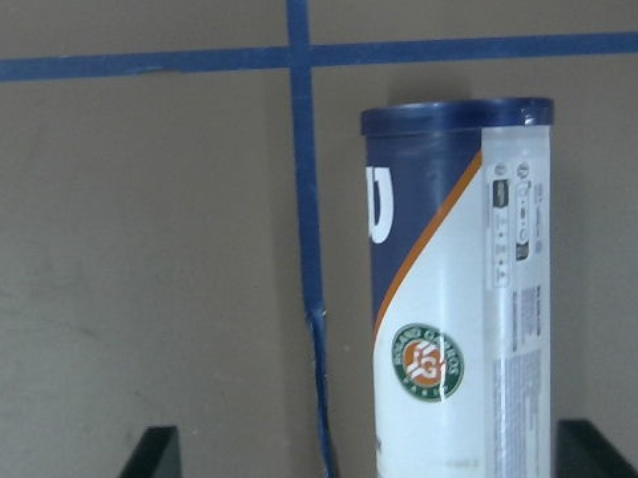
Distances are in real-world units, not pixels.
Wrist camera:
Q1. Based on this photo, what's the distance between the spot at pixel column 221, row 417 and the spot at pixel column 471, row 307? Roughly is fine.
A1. 6 in

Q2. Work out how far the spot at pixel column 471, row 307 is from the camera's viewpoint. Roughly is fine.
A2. 9 in

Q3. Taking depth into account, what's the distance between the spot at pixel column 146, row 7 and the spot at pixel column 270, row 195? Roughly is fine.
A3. 4 in

